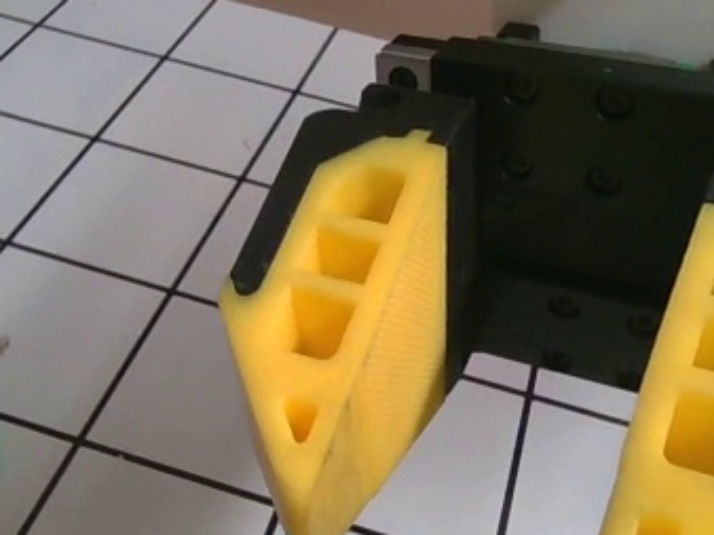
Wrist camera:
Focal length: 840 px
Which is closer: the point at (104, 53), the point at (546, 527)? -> the point at (546, 527)
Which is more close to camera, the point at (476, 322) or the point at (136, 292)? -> the point at (476, 322)
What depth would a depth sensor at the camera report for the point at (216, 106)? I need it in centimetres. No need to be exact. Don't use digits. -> fifty-seven centimetres
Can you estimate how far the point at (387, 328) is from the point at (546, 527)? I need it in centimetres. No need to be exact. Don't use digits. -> twenty-nine centimetres
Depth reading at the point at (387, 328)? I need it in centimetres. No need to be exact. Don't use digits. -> twelve centimetres
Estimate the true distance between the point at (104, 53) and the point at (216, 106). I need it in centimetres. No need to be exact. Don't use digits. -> ten centimetres
